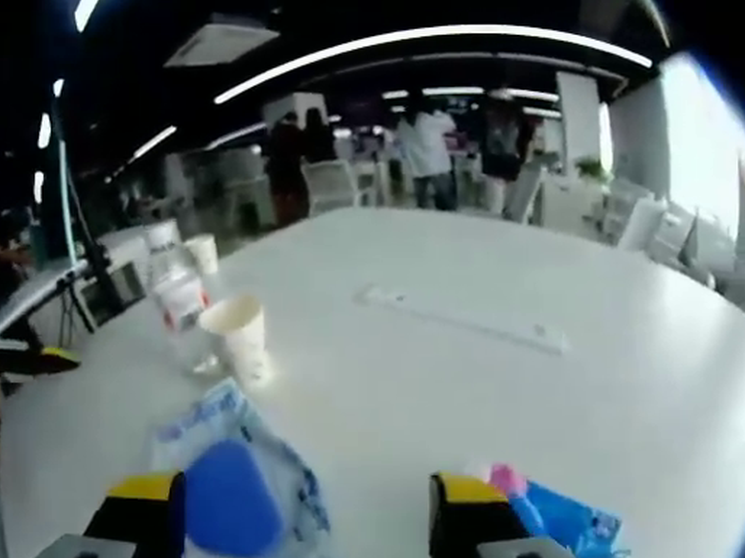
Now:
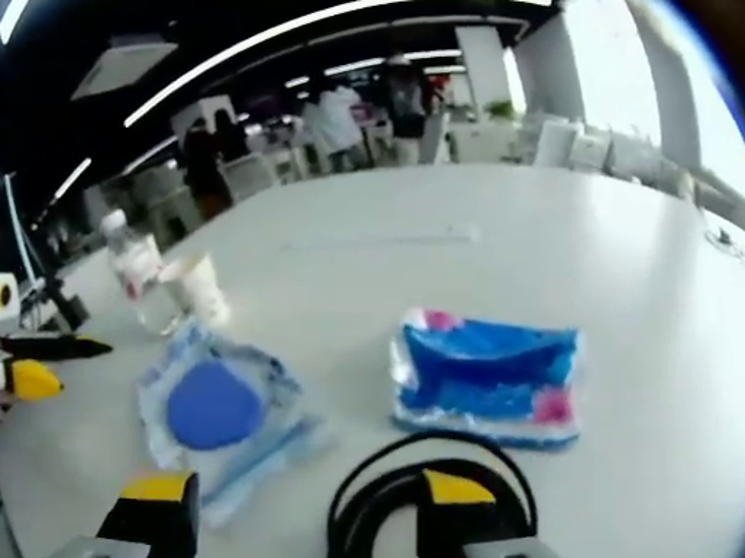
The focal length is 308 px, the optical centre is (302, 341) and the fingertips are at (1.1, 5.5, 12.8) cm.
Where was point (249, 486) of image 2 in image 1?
out of view
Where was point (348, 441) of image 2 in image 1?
out of view
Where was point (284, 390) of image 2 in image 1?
[311, 520]
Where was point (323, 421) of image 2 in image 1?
out of view
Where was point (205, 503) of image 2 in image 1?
out of view
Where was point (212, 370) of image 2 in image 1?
[239, 454]
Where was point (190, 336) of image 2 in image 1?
[223, 401]
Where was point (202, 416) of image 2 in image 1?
[216, 512]
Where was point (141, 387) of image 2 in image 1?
[157, 440]
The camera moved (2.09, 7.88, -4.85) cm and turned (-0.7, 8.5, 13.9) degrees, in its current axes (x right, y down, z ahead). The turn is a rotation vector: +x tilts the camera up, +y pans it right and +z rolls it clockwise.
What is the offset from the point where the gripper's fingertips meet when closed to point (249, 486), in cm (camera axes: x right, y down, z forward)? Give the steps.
Same point in image 1: out of view, so can't triangulate
Estimated depth ~ 16.2 cm
Right of the camera ~ -3.1 cm
Down from the camera ~ 8.3 cm
Offset = (right, down, depth) - fingertips = (-3.1, 8.3, 16.2) - (1.1, 5.5, 12.8) = (-4.2, 2.8, 3.4) cm
If I closed now, would that point be between the fingertips? no
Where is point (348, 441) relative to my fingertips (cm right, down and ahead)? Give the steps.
Same point in image 1: out of view, so can't triangulate
Estimated depth ~ 19.3 cm
Right of the camera ~ 3.0 cm
Down from the camera ~ 6.5 cm
Offset = (right, down, depth) - fingertips = (3.0, 6.5, 19.3) - (1.1, 5.5, 12.8) = (1.9, 1.0, 6.5) cm
If I closed now, would that point be between the fingertips? no
